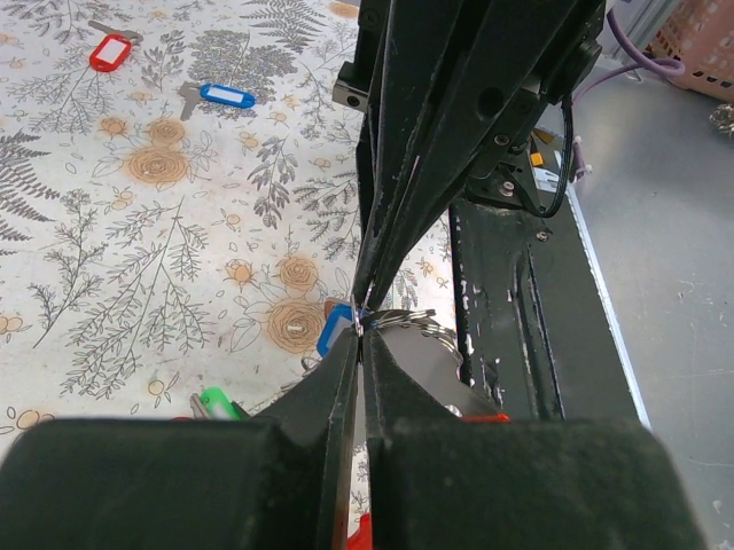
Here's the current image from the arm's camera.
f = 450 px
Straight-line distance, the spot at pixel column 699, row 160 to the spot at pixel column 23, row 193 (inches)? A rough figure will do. 27 in.
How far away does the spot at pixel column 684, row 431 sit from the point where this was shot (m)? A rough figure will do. 0.30 m.
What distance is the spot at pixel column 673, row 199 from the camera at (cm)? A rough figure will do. 47 cm.
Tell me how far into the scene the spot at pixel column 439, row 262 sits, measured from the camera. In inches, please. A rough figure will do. 13 in.
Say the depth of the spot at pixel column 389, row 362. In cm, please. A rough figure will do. 11 cm.
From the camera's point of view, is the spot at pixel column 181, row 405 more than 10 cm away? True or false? True.
